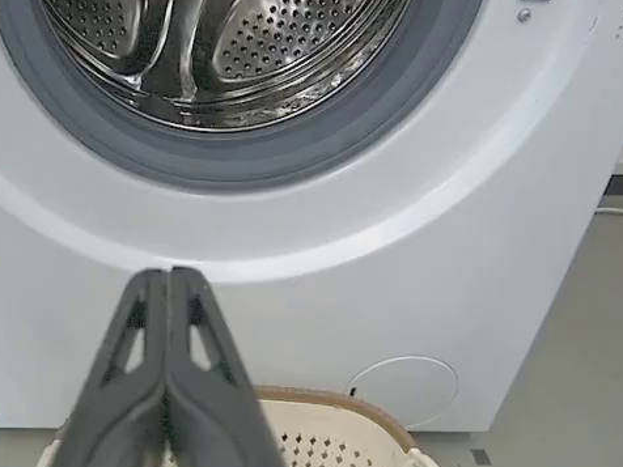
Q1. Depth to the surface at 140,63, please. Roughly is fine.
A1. roughly 81 cm

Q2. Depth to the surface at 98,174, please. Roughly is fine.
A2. roughly 49 cm

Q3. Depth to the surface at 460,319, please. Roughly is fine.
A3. roughly 62 cm

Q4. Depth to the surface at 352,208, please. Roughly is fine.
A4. roughly 55 cm

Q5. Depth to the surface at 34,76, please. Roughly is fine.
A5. roughly 44 cm

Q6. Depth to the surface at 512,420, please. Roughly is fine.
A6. roughly 79 cm

